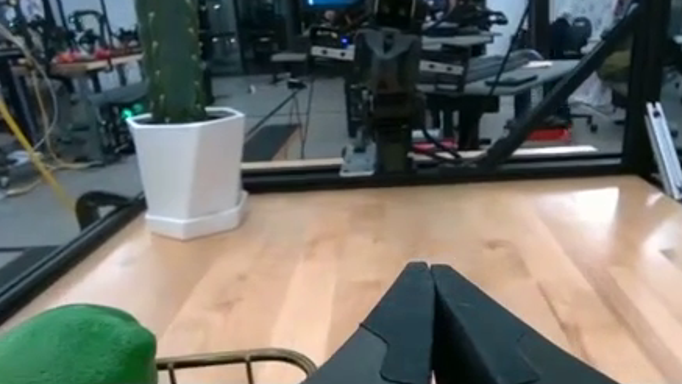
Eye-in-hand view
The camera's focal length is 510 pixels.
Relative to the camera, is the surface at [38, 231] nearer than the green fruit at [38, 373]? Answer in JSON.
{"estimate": false}
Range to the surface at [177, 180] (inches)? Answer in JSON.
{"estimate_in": 24}
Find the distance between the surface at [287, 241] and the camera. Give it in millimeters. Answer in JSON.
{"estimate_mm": 600}
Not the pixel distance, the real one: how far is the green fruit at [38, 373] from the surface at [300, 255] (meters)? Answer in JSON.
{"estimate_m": 0.41}
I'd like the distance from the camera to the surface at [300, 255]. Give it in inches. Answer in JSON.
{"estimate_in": 22}
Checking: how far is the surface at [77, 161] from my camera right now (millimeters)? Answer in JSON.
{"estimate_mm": 4886}
